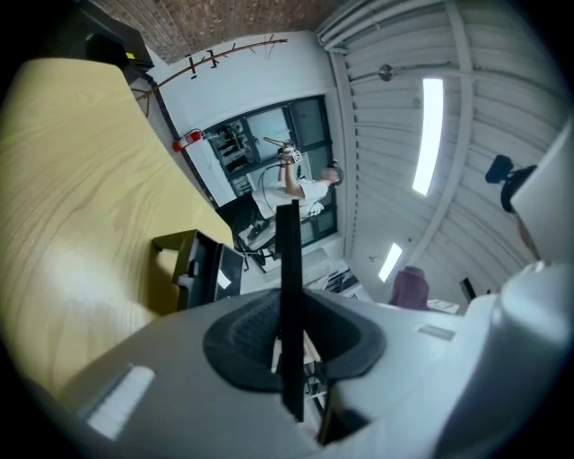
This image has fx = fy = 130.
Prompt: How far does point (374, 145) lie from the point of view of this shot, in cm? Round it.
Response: 186 cm.

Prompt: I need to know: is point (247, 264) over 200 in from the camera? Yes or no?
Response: No.

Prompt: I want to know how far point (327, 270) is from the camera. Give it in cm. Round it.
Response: 394 cm.

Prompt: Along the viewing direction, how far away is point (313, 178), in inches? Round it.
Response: 115 in.

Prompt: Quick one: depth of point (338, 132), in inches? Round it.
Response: 86 in.

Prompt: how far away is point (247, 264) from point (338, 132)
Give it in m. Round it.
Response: 3.03 m.

